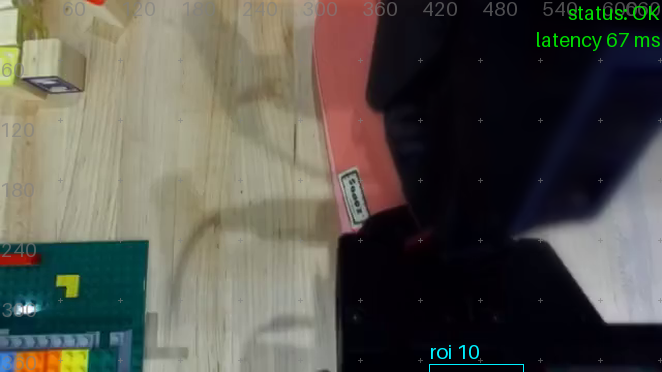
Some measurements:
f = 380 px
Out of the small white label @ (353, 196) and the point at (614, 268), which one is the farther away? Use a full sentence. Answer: Of the small white label @ (353, 196) and the point at (614, 268), the more remote from the camera is the point at (614, 268).
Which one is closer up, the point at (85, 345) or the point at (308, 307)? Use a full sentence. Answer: Looking at the point at (85, 345) and the point at (308, 307), the camera sits closer to the point at (85, 345).
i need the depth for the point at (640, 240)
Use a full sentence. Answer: In this image, the depth of the point at (640, 240) is roughly 265 mm.
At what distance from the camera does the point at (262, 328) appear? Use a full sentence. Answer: The range from the camera to the point at (262, 328) is 270 mm.
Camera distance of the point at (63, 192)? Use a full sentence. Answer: The z-distance from the camera to the point at (63, 192) is 294 mm.
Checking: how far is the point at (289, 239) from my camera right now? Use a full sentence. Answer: The z-distance from the camera to the point at (289, 239) is 279 mm.
